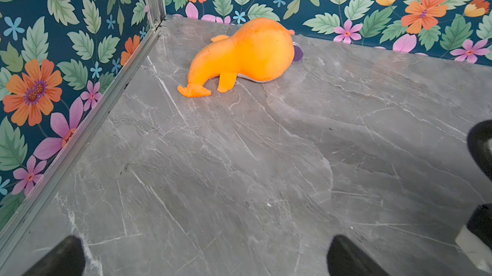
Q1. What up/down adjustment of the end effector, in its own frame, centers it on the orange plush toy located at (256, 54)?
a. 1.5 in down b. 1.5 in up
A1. a. 1.5 in down

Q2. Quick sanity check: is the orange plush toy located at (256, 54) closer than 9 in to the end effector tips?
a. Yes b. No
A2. b. No

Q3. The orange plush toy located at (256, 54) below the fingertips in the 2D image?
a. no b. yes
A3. a. no

